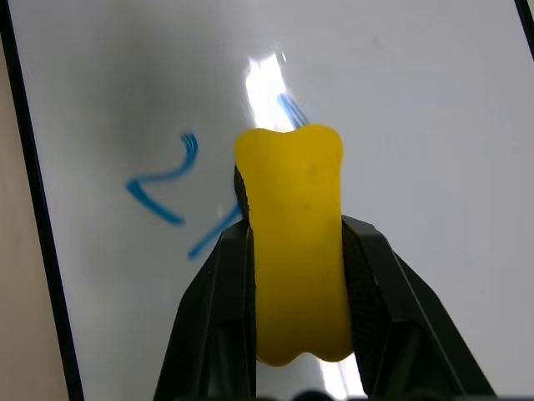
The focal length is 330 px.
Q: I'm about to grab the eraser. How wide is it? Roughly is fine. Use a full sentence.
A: The estimated width of the eraser is 2 centimeters.
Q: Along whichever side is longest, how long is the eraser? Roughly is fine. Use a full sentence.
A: End to end, the eraser spans about 6 centimeters.
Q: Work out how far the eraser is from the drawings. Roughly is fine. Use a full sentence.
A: From the eraser to the drawings it is 6 centimeters.
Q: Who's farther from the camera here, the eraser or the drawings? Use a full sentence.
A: Of the two, the eraser and the drawings, the farther is the drawings.
